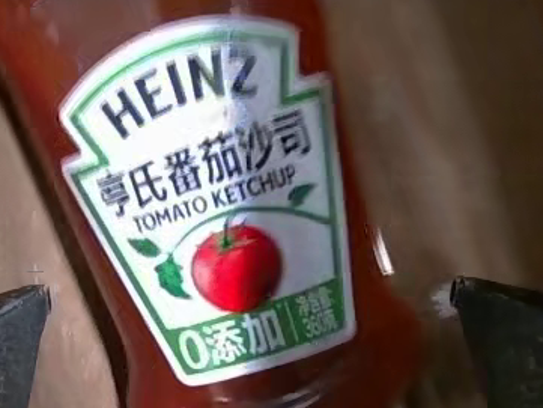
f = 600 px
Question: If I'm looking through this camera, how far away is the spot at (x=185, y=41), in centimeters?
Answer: About 9.1 centimeters

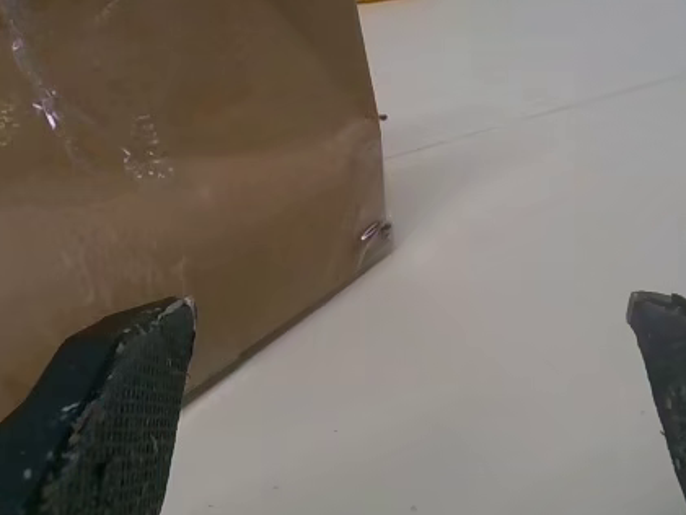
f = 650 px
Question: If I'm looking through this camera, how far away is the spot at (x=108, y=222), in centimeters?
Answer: About 16.8 centimeters

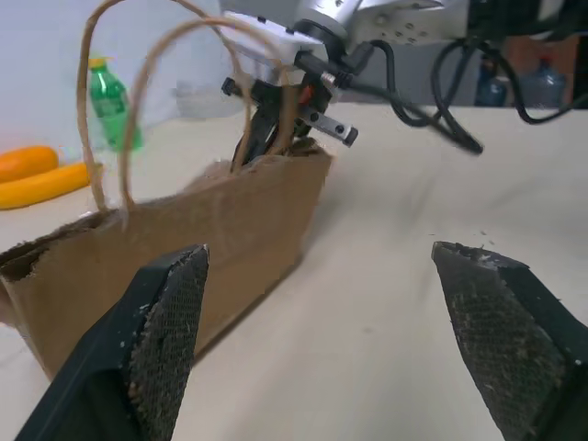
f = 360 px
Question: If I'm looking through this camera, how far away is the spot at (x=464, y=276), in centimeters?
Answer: About 8.6 centimeters

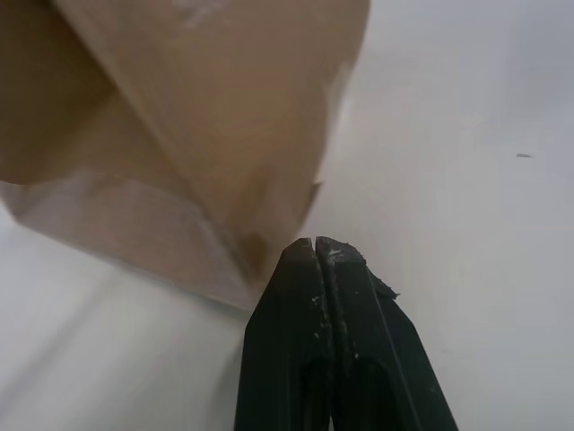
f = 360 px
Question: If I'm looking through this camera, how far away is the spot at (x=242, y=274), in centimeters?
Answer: About 8.8 centimeters

